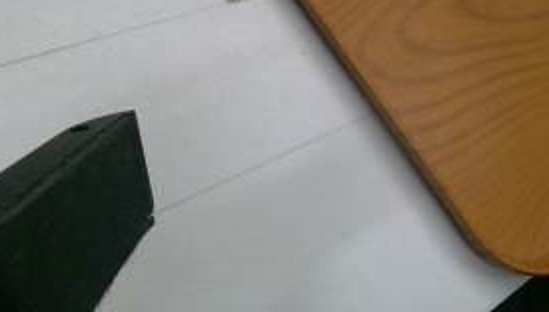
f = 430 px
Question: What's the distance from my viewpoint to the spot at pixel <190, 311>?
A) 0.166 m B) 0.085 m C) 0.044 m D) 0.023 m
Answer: A) 0.166 m

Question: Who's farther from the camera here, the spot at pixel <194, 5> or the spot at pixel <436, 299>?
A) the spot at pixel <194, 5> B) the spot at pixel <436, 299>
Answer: A) the spot at pixel <194, 5>

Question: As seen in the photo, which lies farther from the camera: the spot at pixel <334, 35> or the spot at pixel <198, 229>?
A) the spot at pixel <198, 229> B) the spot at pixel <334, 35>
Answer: B) the spot at pixel <334, 35>

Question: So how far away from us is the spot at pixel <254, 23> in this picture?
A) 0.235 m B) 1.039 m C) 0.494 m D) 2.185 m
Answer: A) 0.235 m

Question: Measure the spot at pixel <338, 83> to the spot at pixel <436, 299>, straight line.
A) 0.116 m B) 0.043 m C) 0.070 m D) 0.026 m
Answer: A) 0.116 m

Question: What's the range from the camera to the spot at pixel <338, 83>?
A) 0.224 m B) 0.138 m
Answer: A) 0.224 m

